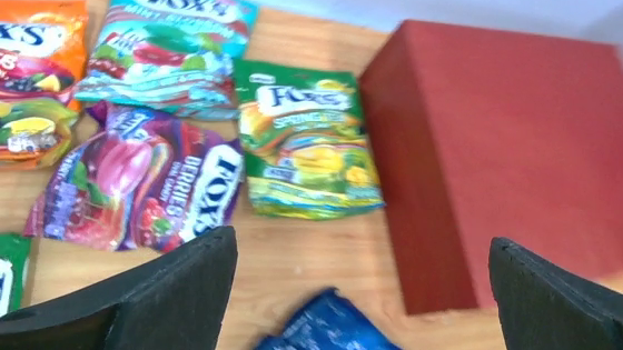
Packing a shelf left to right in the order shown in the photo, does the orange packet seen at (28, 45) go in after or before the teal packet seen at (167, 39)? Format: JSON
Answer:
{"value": "before"}
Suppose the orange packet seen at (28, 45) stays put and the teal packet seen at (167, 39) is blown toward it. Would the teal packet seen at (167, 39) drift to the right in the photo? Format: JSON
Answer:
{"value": "no"}
